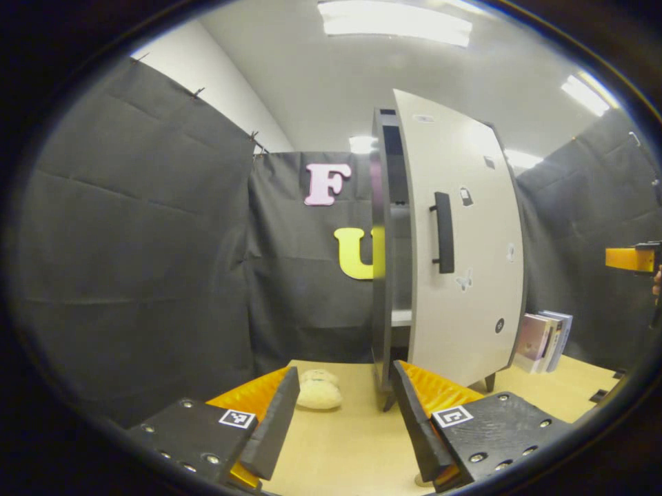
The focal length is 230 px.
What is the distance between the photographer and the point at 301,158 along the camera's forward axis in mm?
1485

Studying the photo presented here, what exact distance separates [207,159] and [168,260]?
0.622 meters

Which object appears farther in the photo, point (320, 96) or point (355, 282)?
point (320, 96)

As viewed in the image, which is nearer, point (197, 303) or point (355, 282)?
point (197, 303)

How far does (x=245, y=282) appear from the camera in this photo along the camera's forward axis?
111.4 centimetres

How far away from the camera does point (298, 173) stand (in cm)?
142.7

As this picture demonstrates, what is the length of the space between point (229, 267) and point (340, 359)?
2.709 ft

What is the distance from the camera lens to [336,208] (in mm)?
1343

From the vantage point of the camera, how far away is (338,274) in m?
1.178

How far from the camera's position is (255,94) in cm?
193.8

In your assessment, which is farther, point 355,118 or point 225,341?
point 355,118

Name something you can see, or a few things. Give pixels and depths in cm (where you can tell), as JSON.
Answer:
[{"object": "cabinet", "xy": [382, 275], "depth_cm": 54.3}, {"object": "wooden counter", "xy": [354, 448]}, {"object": "pale soft toy", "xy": [320, 390], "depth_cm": 52.0}]

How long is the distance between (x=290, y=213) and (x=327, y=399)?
1.112 m

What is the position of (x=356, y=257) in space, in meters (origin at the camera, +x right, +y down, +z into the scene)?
(0.141, 0.064, 1.225)

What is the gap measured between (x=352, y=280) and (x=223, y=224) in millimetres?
766

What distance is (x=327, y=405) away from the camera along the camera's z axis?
49.1cm

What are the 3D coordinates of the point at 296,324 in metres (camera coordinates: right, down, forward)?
(-0.189, 0.465, 1.103)

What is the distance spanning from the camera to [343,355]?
3.577ft
